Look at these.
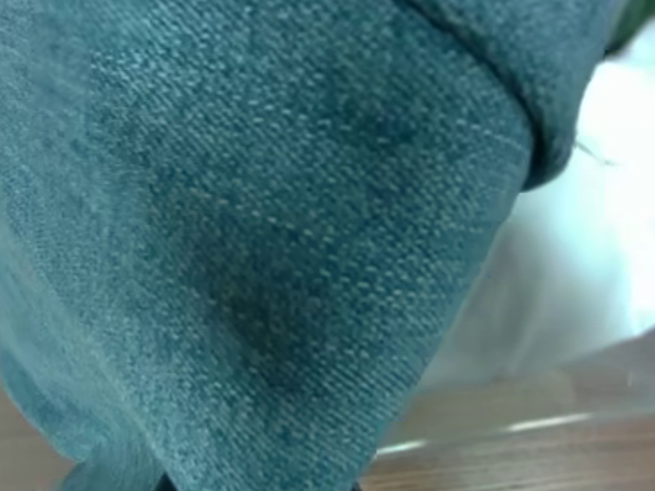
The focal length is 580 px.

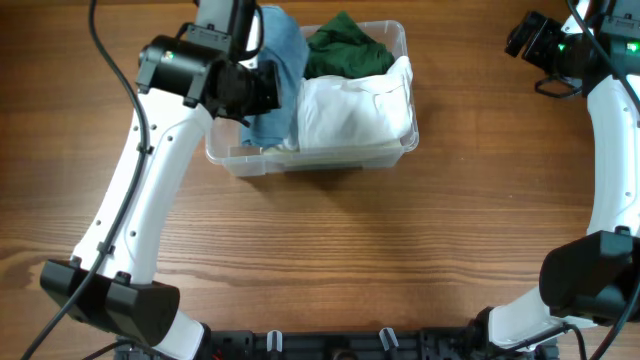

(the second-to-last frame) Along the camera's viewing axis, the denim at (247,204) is 2.5 inches out.
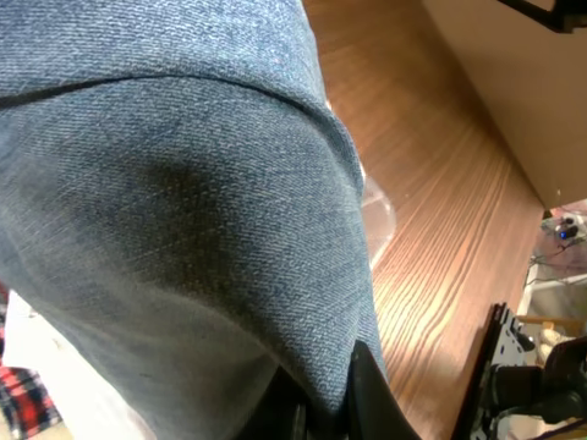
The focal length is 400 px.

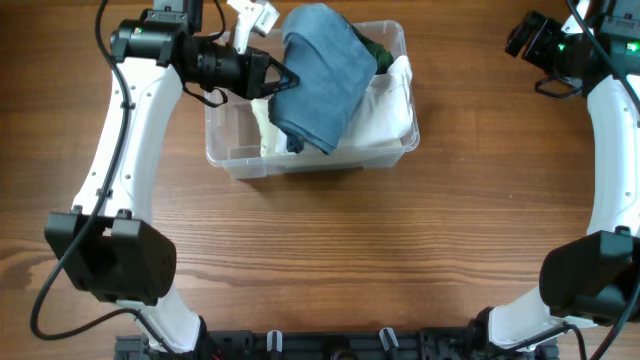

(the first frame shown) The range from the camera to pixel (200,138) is 2.5 inches.
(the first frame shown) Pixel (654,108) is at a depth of 10.8 inches.
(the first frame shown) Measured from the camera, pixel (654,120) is 10.9 inches away.
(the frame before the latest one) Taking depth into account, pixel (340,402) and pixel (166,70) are 2.7 inches apart.
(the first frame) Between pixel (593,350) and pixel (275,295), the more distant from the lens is pixel (593,350).
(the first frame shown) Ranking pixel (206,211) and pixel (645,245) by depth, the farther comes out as pixel (645,245).
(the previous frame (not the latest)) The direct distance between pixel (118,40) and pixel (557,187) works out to 37.9 inches.
